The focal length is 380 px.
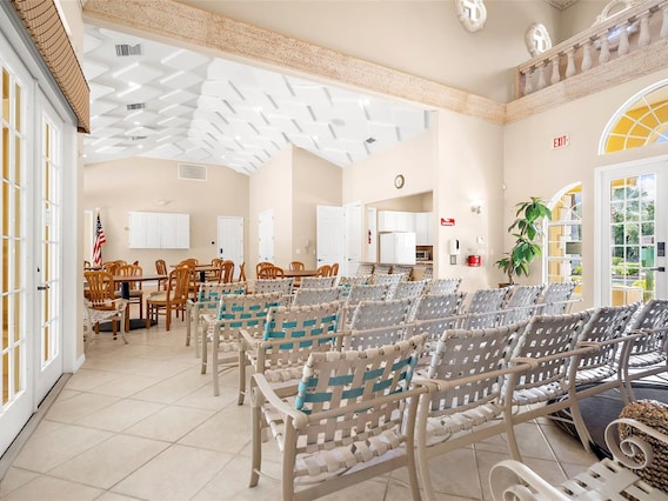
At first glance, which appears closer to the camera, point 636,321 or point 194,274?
point 636,321

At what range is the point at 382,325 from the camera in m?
2.56

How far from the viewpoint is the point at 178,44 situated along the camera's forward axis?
4.82 m

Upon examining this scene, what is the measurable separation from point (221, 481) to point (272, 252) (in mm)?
9562

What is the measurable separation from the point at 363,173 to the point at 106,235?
784 centimetres

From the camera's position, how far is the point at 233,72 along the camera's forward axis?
692cm

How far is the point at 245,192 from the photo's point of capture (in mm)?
13500

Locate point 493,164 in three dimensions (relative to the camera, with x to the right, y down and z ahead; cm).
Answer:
(304, -164, 718)

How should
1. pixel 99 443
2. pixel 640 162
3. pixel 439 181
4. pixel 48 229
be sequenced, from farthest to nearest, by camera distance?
pixel 439 181
pixel 640 162
pixel 48 229
pixel 99 443

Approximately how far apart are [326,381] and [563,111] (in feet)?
22.4

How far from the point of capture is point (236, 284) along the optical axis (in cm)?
388

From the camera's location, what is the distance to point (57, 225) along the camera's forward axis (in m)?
3.56

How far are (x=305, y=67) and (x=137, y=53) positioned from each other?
103 inches

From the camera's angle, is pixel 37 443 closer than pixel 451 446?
No

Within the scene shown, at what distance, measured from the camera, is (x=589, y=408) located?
2674mm

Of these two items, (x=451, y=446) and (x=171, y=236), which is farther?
(x=171, y=236)

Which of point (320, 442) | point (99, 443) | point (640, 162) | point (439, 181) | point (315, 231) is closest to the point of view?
point (320, 442)

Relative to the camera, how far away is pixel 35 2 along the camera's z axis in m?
2.21

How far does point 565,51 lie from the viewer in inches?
250

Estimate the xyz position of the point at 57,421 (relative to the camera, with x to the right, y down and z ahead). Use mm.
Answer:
(-1902, 1179, 2705)

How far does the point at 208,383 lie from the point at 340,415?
243 cm

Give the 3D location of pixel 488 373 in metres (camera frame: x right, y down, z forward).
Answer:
(0.69, 0.55, 1.69)

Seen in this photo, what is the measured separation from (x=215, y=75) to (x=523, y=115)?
5.70 meters
